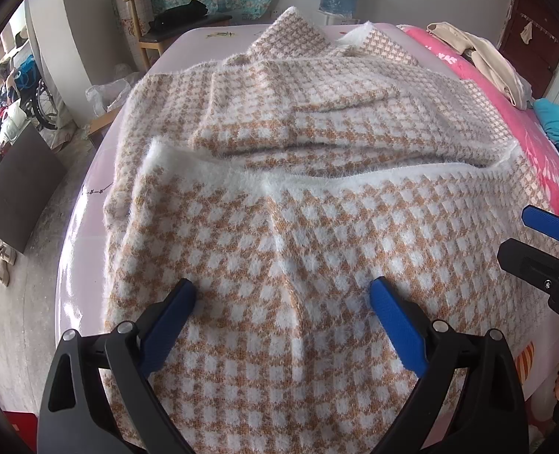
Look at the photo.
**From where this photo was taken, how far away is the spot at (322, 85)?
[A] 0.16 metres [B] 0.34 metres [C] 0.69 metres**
[A]

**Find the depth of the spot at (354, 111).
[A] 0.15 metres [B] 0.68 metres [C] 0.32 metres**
[A]

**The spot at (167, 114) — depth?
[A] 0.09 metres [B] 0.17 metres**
[B]

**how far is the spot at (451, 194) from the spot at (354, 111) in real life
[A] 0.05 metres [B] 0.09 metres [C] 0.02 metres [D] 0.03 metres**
[B]

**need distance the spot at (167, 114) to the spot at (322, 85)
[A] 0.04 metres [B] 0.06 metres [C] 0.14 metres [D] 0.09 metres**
[C]

